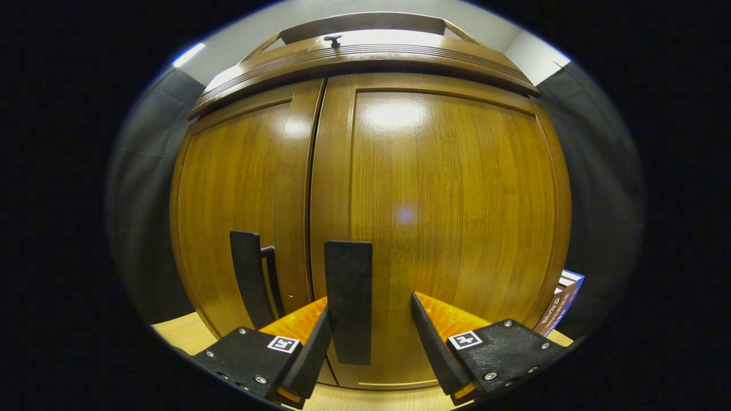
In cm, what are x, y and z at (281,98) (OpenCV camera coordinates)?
(-10.1, -14.9, 15.8)

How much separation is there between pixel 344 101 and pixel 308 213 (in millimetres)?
128

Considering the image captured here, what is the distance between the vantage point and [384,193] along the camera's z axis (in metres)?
0.143

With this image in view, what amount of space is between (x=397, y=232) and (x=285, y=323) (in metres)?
0.111

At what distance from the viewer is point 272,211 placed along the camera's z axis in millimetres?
156

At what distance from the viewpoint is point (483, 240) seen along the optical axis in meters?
0.132

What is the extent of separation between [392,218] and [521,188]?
132 millimetres

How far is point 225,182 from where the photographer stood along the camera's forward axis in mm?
162

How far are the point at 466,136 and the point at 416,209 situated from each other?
91 mm

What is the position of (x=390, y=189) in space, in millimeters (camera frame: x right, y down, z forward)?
(19, -19, 143)

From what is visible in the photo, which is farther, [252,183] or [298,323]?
[252,183]

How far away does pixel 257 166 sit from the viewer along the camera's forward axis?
0.158m

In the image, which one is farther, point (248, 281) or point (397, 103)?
point (397, 103)

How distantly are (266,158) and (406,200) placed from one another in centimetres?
14.2

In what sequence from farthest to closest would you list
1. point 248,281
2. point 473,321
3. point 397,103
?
point 397,103 → point 248,281 → point 473,321

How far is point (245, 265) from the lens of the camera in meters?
0.116

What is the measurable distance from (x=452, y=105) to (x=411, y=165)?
8.8cm

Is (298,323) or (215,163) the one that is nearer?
(298,323)

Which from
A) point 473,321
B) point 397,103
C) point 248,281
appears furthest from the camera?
point 397,103

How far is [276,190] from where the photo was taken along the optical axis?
15.6 centimetres

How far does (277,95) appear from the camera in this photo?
0.158 metres

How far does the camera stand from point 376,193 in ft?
0.472

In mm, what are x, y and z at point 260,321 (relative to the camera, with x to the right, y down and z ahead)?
(-97, 114, 115)
